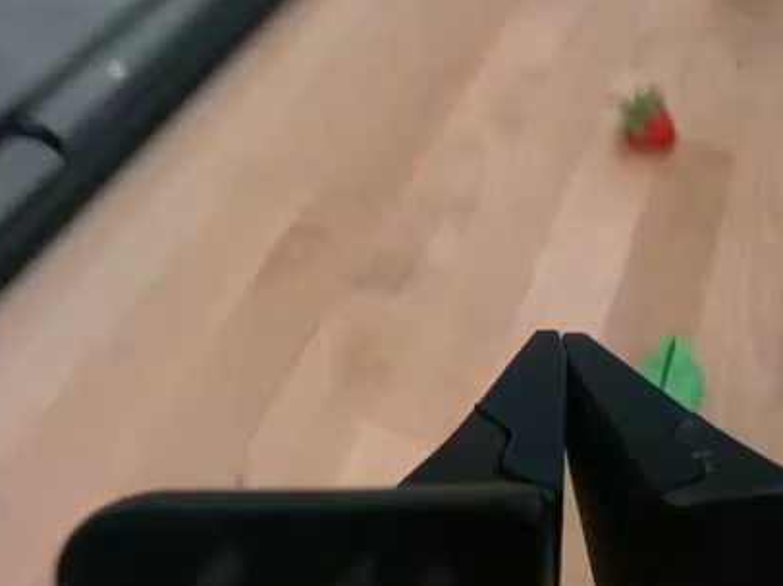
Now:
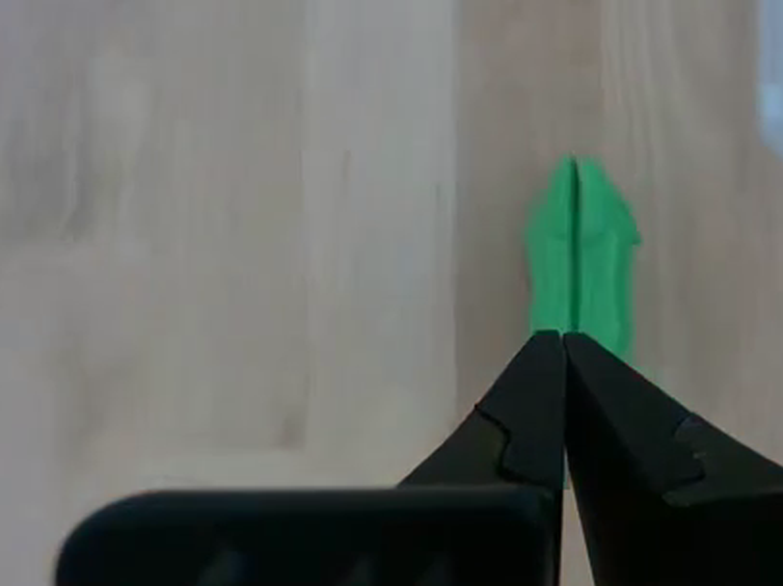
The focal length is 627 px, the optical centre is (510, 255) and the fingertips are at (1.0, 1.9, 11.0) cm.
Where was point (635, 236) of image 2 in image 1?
[701, 392]
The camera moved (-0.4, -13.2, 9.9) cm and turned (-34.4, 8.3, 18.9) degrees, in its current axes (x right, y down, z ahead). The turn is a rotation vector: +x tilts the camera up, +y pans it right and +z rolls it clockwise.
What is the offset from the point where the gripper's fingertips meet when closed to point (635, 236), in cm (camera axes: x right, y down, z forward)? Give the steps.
Match in image 1: (701, 392)
Lens distortion: small
With the camera's turn undone = (701, 392) rotated by (34.4, -8.3, -18.9) degrees = (585, -51)
Parallax in y = -51 − 236 = -287 px
Pixels from centre = -51 − 255 = -306 px
Depth = (focal length × move down − pixels from centre × move ahead) / parallax = (627 × (-13.2) − (-306) × 9.9) / (-287) = (-8276.4 − (-3029.4)) / (-287) = -5247 / (-287) = 18.3 cm
Right of the camera = (x − centre x) × depth / focal length = (635 − 510) × 18.3 / 627 = 3.6 cm
Down from the camera = (y − centre y) × depth / focal length = (236 − 255) × 18.3 / 627 = -0.6 cm
From the fingertips = (right, down, depth) − fingertips = (3.6, -0.6, 18.3) − (1.0, 1.9, 11.0) = (2.6, -2.5, 7.3) cm
If I closed now, would that point be between the fingertips? no
